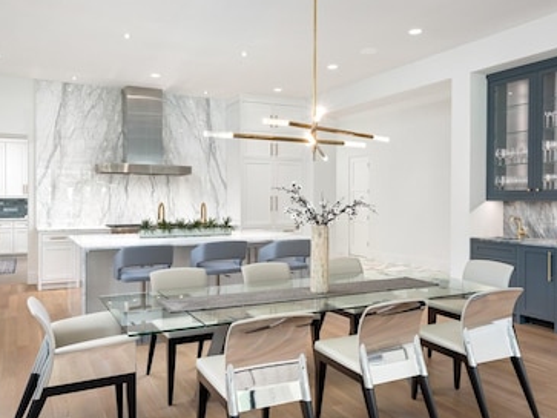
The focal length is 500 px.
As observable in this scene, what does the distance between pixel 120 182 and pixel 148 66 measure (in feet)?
6.57

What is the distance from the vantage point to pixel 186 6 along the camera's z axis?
4.48 m

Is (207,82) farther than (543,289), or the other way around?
(207,82)

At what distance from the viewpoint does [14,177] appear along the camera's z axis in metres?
10.3

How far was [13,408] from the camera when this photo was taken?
289 centimetres

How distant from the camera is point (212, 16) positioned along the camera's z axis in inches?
185

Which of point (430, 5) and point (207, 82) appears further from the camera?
point (207, 82)

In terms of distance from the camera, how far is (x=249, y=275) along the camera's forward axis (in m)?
3.55

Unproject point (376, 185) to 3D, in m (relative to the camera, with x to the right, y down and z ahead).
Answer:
(1.88, -0.45, 9.87)

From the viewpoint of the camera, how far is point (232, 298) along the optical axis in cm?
285

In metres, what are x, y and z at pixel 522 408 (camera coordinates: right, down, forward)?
(1.45, 1.19, 3.01)

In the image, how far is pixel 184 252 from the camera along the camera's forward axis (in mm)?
5232

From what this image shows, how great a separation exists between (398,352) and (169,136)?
245 inches

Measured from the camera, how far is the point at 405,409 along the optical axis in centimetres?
299

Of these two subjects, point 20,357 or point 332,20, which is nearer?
point 20,357

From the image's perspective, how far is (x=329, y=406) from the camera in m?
3.03

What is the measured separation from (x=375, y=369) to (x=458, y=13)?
11.8 feet

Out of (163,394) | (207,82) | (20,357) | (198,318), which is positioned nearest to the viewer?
(198,318)

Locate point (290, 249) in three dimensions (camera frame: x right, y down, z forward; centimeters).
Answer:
(11, 41, 506)

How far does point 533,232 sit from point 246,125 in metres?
4.35

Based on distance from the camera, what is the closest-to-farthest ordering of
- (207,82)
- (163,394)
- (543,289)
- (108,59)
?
(163,394), (543,289), (108,59), (207,82)

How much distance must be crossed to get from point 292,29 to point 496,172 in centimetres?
263

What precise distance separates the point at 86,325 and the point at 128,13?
3.06 m
